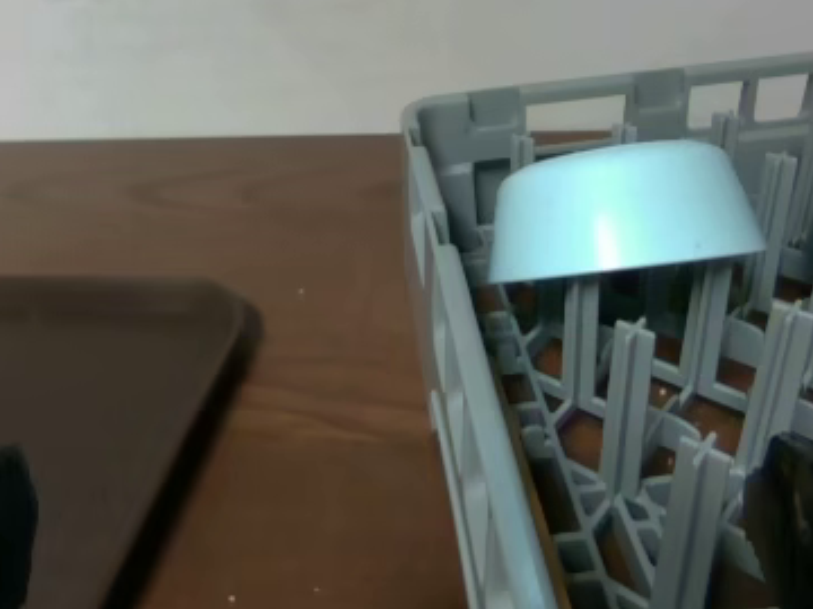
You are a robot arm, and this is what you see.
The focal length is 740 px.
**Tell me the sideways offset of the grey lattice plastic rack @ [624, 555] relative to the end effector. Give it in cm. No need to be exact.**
From here, 9 cm to the right.

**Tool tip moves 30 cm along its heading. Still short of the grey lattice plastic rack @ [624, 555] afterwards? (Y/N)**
N

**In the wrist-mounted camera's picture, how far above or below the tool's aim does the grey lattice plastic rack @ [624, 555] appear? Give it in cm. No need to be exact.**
Just 15 cm down.

